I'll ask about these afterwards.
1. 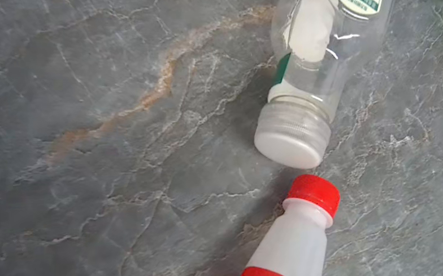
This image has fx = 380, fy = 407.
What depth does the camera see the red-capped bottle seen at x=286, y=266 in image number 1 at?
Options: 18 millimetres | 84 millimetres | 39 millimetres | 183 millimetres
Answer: 183 millimetres
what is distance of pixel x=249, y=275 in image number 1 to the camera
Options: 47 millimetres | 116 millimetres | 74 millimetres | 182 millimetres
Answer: 182 millimetres
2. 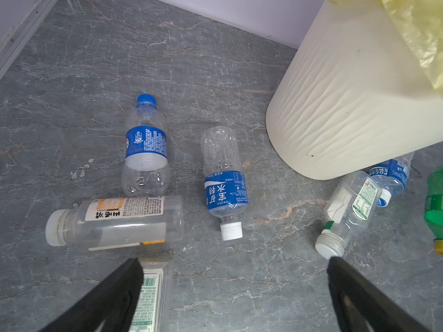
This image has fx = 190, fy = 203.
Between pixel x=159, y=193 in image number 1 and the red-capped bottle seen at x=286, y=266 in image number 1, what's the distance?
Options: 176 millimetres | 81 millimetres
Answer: 81 millimetres
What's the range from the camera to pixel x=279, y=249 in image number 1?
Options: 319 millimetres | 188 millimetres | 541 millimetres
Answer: 188 millimetres
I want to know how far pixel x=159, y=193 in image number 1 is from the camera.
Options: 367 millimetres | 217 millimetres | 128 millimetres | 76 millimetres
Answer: 217 millimetres
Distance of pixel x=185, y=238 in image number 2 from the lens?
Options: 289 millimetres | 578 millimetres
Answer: 289 millimetres
